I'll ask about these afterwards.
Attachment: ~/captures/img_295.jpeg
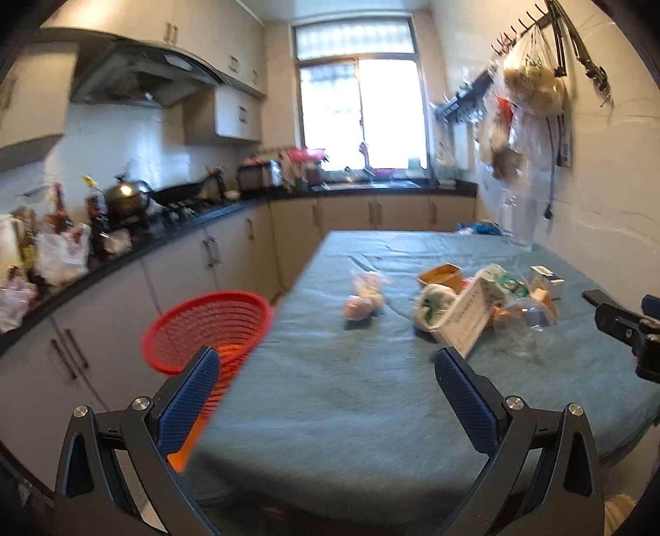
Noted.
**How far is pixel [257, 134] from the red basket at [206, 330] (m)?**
Approximately 2.05 meters

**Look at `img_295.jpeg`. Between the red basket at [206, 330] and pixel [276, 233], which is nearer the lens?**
The red basket at [206, 330]

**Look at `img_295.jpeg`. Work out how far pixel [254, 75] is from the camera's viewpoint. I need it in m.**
Approximately 1.54 meters

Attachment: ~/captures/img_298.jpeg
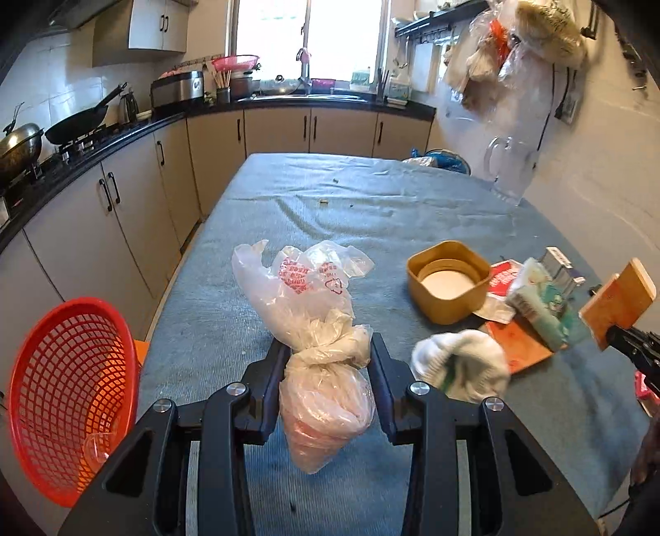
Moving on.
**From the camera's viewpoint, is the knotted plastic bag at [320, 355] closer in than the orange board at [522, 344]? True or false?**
True

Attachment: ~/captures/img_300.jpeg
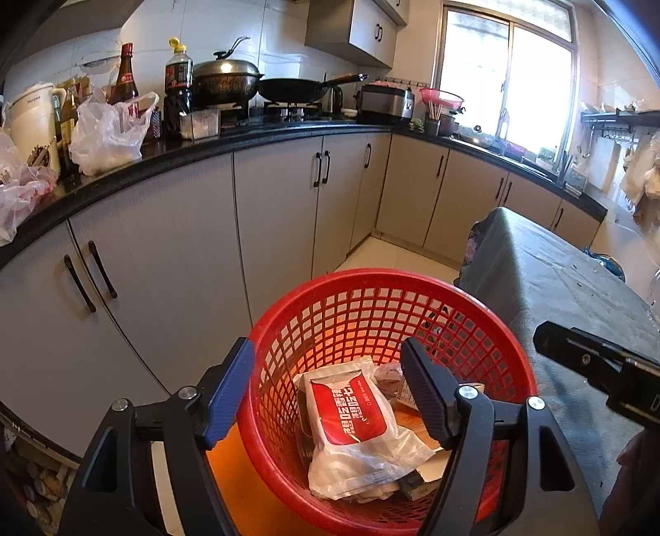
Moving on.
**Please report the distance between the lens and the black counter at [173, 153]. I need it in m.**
Approximately 0.37 meters

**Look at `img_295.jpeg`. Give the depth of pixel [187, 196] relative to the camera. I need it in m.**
Approximately 1.13 meters

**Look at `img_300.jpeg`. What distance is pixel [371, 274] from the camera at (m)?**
Approximately 0.21 meters

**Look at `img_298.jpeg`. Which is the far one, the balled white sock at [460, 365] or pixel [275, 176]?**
Pixel [275, 176]

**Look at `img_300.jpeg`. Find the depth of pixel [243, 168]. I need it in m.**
Approximately 0.56 meters

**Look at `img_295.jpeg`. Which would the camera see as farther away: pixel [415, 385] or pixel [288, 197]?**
Pixel [288, 197]

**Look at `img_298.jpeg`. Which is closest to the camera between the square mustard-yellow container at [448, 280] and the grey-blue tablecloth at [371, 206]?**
The square mustard-yellow container

